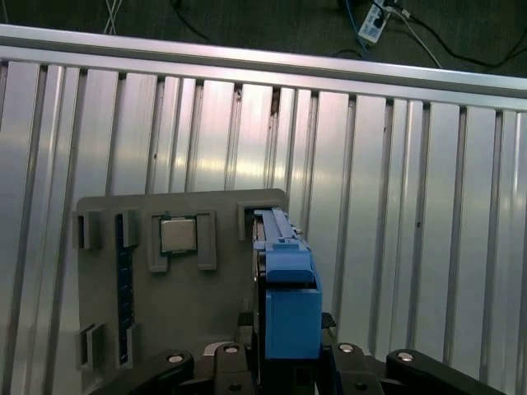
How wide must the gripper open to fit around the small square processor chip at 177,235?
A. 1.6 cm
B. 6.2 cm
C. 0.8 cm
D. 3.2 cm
D. 3.2 cm
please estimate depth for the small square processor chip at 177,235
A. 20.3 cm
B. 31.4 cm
B. 31.4 cm
